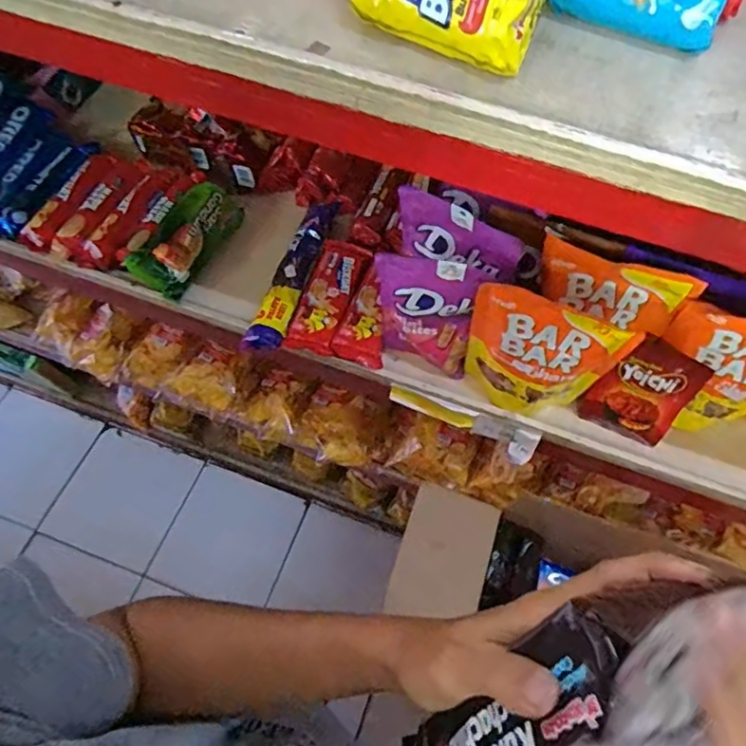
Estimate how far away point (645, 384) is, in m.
0.64
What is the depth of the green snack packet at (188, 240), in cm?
75.3
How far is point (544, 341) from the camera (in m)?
0.59
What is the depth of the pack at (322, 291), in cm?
73.3
